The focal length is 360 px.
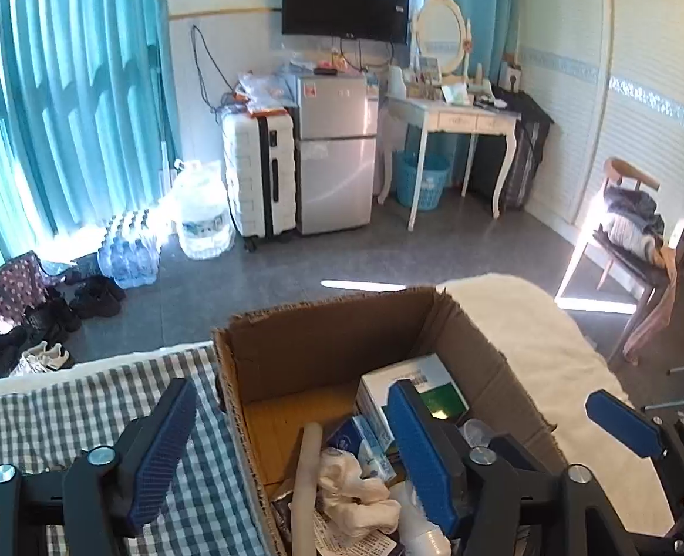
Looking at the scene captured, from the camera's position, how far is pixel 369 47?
1702 millimetres

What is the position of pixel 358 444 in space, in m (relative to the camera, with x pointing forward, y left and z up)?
(0.316, -0.019, -0.156)

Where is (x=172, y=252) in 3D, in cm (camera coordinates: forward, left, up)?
(166.0, 83.8, 13.5)

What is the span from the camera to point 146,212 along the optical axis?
5.190ft

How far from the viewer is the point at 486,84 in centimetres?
190.9

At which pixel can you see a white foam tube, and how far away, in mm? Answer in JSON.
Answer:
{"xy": [307, 489], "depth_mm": 273}

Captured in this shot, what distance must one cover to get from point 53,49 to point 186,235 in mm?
1247

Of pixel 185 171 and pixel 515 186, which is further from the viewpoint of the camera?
pixel 515 186

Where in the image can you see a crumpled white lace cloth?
[354, 483]

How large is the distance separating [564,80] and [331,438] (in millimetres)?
2482

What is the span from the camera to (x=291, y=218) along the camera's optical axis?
1719 millimetres

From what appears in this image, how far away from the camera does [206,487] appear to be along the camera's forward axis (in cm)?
30.7

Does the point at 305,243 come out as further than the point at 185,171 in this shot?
Yes

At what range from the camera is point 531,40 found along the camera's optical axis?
5.991ft

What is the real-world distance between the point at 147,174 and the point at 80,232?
0.529 m

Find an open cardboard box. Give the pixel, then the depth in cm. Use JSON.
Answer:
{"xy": [334, 336], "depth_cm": 34.7}

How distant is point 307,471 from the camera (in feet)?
0.959

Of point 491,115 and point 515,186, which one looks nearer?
point 491,115

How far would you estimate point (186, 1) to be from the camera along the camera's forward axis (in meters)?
1.224

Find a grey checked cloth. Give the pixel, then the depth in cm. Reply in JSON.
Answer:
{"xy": [11, 448], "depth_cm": 26.8}

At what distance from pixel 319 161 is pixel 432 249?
0.724m
